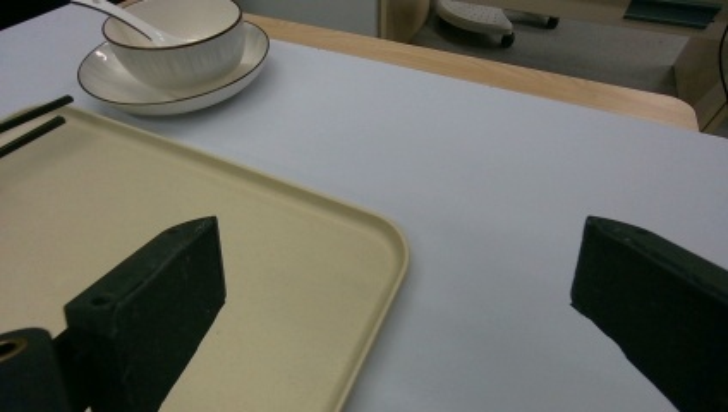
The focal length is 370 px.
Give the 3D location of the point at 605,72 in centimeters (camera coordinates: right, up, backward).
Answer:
(97.6, 53.6, -149.5)

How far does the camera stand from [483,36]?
67.65 inches

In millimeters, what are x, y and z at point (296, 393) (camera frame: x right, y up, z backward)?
(-34, -96, -188)

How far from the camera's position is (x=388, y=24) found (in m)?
1.445

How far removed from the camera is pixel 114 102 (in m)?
0.316

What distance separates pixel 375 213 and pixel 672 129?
0.284 m

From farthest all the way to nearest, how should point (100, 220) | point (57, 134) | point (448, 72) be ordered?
1. point (448, 72)
2. point (57, 134)
3. point (100, 220)

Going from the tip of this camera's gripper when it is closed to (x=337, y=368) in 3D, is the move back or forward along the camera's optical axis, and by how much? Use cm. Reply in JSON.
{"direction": "forward", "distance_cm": 8.4}

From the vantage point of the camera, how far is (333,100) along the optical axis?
0.359 metres

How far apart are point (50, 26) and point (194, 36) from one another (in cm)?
27.8

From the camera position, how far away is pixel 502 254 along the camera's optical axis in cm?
24.2

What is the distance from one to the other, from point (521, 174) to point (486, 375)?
160 millimetres

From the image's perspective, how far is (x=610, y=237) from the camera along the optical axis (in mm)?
83

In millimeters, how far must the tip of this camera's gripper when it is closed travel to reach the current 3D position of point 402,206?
158

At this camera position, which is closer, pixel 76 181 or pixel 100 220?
pixel 100 220

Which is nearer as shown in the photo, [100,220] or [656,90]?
[100,220]

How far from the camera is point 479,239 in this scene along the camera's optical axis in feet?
0.820

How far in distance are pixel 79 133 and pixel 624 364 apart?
1.431 feet

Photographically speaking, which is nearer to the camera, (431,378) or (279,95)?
(431,378)

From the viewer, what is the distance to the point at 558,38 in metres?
1.692

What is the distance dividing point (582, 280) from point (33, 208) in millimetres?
344

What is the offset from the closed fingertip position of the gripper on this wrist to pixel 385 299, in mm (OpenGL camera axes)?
(4, -48, -105)

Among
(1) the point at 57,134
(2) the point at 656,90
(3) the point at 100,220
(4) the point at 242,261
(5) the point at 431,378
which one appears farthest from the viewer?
(2) the point at 656,90

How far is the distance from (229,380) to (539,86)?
1.331 ft

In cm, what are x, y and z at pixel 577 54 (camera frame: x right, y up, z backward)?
(92.3, 65.3, -159.6)

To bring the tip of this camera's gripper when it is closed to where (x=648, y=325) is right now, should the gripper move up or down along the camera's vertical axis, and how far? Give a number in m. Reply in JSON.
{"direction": "down", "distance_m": 0.018}

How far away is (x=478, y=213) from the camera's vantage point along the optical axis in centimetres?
26.4
